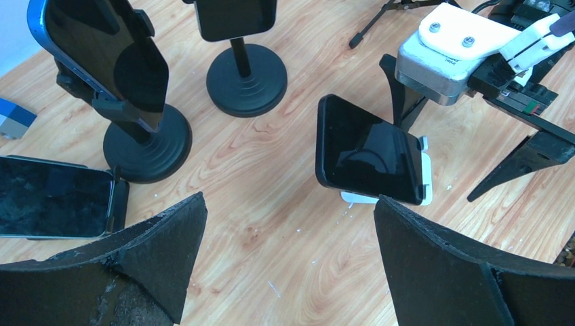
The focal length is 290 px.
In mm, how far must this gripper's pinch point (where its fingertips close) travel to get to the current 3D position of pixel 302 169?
226

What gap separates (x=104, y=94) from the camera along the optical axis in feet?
0.63

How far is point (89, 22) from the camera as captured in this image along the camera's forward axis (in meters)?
0.17

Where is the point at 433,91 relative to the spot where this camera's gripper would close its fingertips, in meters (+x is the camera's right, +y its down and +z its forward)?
(0.084, -0.061, 0.021)

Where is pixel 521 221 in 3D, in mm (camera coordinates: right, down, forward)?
(276, 66, 349)

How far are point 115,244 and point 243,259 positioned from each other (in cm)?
27.3

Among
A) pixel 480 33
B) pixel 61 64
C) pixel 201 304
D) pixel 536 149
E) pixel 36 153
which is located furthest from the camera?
pixel 36 153

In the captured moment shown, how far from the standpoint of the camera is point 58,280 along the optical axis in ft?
0.18

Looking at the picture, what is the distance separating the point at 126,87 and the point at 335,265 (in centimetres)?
27.2

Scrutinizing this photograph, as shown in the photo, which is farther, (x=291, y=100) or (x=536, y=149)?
(x=291, y=100)

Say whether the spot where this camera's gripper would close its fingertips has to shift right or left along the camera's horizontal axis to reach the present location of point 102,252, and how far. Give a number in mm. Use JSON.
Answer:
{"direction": "left", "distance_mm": 48}

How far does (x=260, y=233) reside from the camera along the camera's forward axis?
0.35 m

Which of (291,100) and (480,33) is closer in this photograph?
(480,33)

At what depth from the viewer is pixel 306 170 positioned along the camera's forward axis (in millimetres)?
374

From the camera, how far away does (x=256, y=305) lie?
326 millimetres

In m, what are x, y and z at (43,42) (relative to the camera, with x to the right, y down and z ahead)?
(-0.120, -0.059, 0.140)

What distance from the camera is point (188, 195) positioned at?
1.203 ft

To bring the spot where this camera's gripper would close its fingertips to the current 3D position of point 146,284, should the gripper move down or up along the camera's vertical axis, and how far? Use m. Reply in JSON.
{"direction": "down", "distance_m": 0.018}

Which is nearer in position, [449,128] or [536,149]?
[536,149]

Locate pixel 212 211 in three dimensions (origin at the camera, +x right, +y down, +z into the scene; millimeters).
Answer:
(-98, 56, 360)

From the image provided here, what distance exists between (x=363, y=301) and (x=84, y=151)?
1.313ft

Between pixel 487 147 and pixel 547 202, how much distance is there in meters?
0.09

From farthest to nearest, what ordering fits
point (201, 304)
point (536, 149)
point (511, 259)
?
point (201, 304)
point (536, 149)
point (511, 259)

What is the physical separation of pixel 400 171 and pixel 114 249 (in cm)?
24.2

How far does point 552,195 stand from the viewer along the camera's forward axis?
0.36 m

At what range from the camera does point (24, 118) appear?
15.39 inches

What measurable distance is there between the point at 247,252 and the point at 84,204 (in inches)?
6.93
